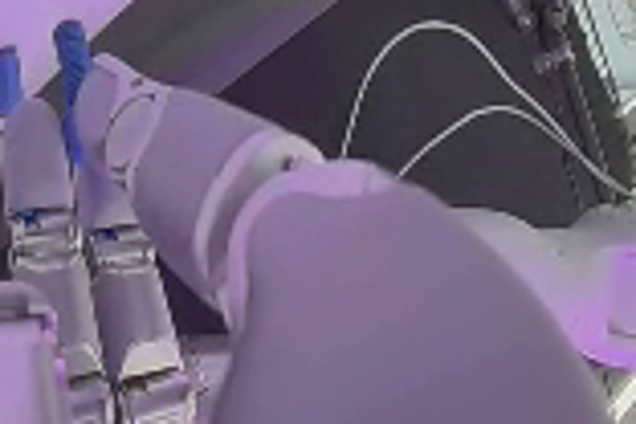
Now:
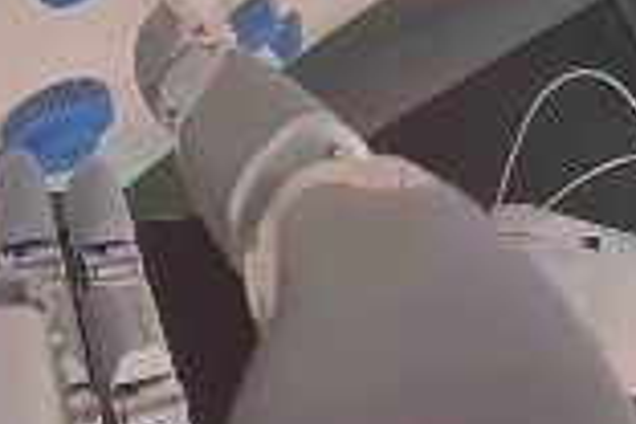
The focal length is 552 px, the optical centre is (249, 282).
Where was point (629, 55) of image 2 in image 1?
out of view
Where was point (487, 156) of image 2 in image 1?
[322, 120]
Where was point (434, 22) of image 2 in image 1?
out of view
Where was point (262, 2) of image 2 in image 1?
out of view
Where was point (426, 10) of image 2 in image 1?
out of view
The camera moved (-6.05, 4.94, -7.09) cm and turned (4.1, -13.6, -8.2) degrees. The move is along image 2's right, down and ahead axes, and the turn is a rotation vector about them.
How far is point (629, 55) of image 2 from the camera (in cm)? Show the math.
Same point in image 1: out of view, so can't triangulate
Depth by eye ≈ 64.1 cm
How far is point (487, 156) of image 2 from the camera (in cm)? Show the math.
Same point in image 1: (322, 120)
Lens distortion: too large to triangulate
Depth by eye ≈ 70.6 cm
